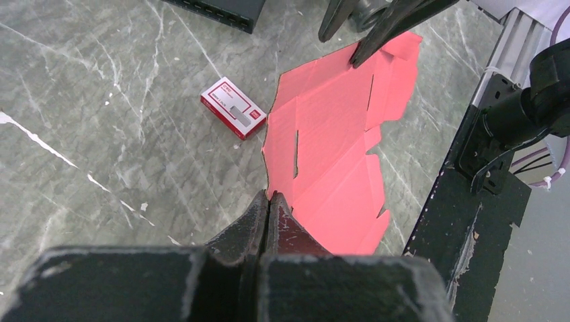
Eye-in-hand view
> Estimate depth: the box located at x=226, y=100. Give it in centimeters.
32.4cm
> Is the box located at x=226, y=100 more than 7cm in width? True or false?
false
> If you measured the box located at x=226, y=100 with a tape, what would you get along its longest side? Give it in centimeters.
7.0cm
